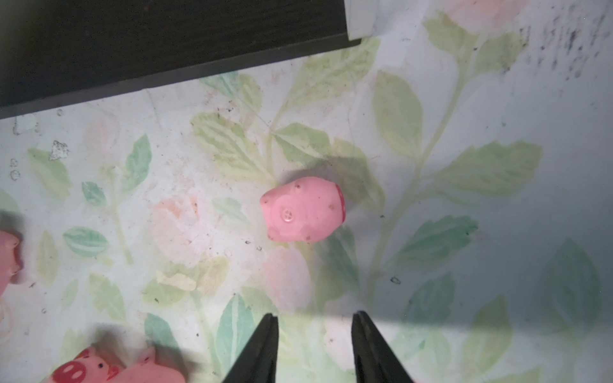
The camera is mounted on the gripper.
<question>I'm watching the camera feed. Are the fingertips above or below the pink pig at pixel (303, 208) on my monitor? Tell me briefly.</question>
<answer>The fingertips appear below the pink pig at pixel (303, 208) in the picture.</answer>
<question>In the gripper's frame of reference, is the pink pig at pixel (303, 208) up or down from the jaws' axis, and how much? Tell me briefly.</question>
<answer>Estimate: 3.8 cm up.</answer>
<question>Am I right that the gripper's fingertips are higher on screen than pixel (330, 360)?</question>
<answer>Yes.</answer>
